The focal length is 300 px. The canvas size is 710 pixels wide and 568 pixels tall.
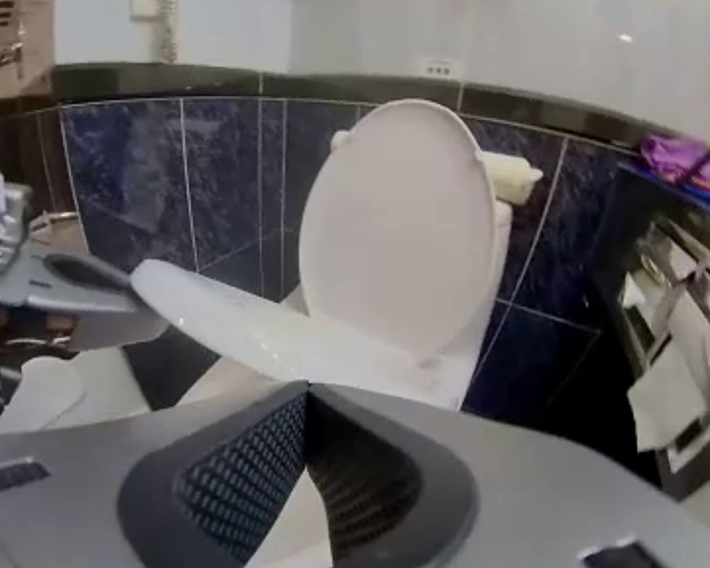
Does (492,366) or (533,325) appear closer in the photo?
(533,325)

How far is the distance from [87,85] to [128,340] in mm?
448

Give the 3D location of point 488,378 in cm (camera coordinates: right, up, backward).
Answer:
(38.4, -27.5, -83.7)

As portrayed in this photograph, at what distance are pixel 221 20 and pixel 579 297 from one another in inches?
39.26

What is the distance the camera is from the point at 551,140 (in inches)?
19.94

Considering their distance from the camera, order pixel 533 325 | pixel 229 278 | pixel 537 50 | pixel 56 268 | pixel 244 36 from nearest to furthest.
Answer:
pixel 56 268
pixel 537 50
pixel 244 36
pixel 533 325
pixel 229 278

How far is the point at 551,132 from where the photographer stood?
49.8 centimetres

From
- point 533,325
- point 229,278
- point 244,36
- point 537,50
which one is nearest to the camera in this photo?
point 537,50

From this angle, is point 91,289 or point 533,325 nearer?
point 91,289

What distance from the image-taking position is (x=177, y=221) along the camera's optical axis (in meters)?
0.560

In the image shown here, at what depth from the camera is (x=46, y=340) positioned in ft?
0.357

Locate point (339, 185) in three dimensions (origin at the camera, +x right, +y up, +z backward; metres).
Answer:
(-0.026, 0.179, -0.524)

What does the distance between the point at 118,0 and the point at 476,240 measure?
27.72 inches

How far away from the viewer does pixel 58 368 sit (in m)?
0.433

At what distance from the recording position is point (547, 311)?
675mm

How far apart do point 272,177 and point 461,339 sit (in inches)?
24.98

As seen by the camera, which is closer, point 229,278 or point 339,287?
point 339,287

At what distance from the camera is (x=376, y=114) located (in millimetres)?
458

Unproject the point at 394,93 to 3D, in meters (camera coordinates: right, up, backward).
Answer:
(0.101, 0.424, -0.588)

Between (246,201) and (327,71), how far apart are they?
401 millimetres

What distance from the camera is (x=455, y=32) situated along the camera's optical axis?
47.3 centimetres

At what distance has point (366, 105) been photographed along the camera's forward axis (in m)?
0.628

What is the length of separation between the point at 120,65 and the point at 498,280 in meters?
0.796
